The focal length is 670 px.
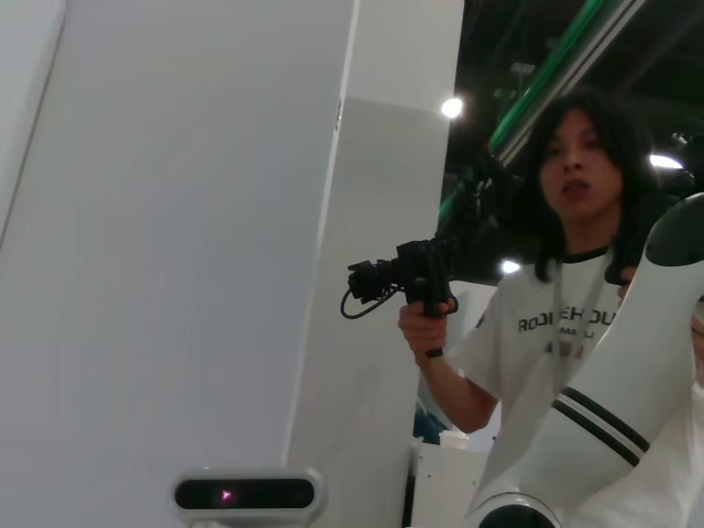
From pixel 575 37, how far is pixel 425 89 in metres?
1.617

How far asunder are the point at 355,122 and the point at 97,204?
4.127 ft

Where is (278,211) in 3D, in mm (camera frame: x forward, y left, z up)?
(877, 87, 72)

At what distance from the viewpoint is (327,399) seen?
70.04 inches

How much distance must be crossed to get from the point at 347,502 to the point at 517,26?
3136 mm

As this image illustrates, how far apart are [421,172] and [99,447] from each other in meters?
1.388

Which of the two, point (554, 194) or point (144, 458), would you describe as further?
point (554, 194)

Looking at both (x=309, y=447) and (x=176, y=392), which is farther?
(x=309, y=447)

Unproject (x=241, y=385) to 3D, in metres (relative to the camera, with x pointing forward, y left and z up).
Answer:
(0.827, 0.128, -0.147)

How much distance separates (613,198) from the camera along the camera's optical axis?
1.091 metres

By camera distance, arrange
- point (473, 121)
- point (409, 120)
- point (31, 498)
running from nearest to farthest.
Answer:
point (31, 498) → point (409, 120) → point (473, 121)

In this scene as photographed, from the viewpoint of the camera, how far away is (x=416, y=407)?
1939mm

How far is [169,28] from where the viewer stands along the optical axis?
924 mm

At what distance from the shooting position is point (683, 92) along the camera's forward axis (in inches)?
163.71

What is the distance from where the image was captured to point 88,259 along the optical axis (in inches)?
33.23

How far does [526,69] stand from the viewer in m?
4.294

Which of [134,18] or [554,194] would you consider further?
[554,194]

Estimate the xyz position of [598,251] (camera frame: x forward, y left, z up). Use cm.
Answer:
(111.3, -41.9, 2.6)

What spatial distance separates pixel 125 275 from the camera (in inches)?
33.20

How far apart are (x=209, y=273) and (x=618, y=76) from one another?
390.6 centimetres

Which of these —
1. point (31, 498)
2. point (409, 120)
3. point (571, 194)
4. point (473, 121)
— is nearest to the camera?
point (31, 498)

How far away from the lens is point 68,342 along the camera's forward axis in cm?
82.1

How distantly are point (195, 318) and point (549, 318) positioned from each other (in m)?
0.589
